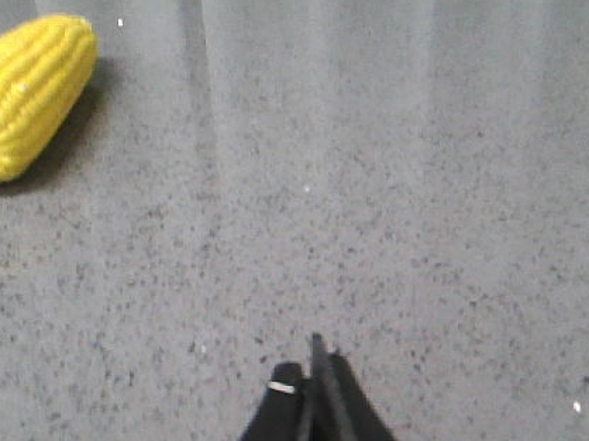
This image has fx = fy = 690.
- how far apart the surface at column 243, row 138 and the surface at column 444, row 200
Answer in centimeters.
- 11.2 centimeters.
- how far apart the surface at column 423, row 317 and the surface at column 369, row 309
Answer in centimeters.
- 1.8 centimeters.
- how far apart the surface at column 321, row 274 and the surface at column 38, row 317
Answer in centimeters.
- 9.8 centimeters.
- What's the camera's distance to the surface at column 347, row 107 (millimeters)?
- 383 millimeters.
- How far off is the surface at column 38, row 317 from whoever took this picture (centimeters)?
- 23.4 centimeters.
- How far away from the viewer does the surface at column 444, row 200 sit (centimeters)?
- 29.3 centimeters.
